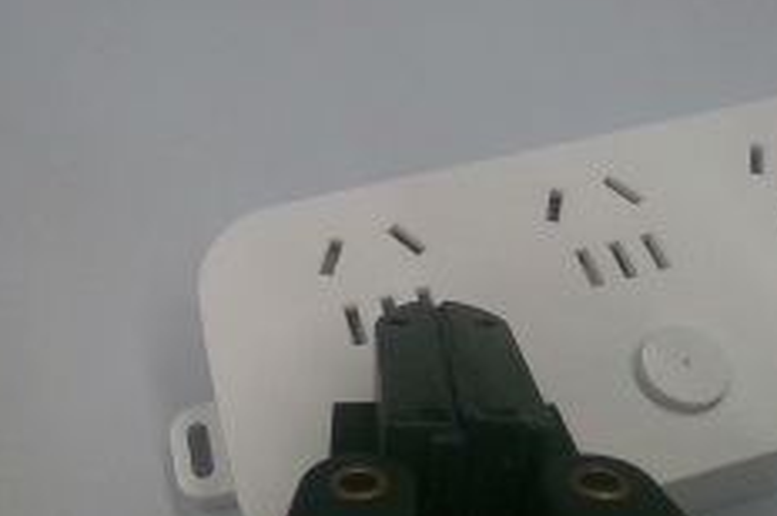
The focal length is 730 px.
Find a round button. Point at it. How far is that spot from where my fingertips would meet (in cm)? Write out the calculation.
Where the fingertips would meet: at (414, 363), depth ~ 11.2 cm
Round button: at (681, 363), depth ~ 11.6 cm
Forward = object depth - fingertip depth = 11.6 - 11.2 = 0.4 cm
Right of the fingertips ~ 4.3 cm
Down from the fingertips ~ 0.0 cm
Total distance = sqrt(forward**2 + right**2 + down**2) = sqrt(0.4**2 + 4.3**2 + 0.0**2) = 4.3 cm
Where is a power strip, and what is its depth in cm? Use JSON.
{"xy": [768, 269], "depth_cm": 12.7}
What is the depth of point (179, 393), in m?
0.150
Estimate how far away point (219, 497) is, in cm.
13.2
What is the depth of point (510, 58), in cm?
19.9
